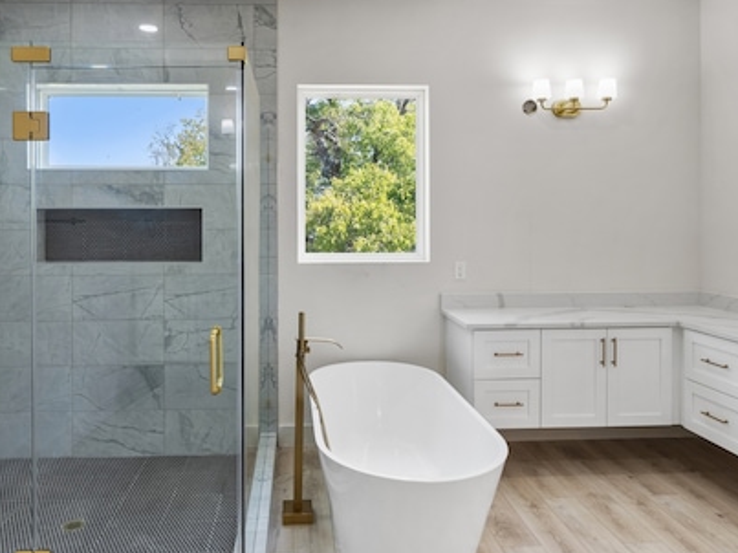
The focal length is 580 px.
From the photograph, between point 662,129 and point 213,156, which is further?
point 662,129

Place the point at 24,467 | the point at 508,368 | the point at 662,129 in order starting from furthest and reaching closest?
1. the point at 662,129
2. the point at 508,368
3. the point at 24,467

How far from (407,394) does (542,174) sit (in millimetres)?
1515

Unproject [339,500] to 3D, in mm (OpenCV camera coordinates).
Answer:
(-109, 778, 2023)

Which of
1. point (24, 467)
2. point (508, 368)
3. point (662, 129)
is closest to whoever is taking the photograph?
point (24, 467)

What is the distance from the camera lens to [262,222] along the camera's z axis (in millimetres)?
3164

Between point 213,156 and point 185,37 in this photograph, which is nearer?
point 213,156

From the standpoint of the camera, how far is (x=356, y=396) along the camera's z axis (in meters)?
3.22

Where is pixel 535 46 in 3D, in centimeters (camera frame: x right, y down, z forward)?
(96, -135, 345)

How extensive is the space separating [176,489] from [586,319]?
7.13 feet

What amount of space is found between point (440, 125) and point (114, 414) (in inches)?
92.7

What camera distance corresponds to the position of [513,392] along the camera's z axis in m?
3.04

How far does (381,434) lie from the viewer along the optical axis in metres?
3.18

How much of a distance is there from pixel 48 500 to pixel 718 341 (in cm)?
290

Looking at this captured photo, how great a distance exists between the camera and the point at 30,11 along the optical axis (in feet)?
9.79

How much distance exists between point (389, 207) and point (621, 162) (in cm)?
140

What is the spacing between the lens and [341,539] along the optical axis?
82.5 inches

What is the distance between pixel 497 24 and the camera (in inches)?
134

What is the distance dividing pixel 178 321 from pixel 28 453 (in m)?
0.65

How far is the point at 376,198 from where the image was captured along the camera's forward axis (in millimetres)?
3491

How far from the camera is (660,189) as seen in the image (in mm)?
3592

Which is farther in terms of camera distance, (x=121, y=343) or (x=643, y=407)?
(x=643, y=407)

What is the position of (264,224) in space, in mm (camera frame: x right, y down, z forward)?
(-595, -295, 3194)
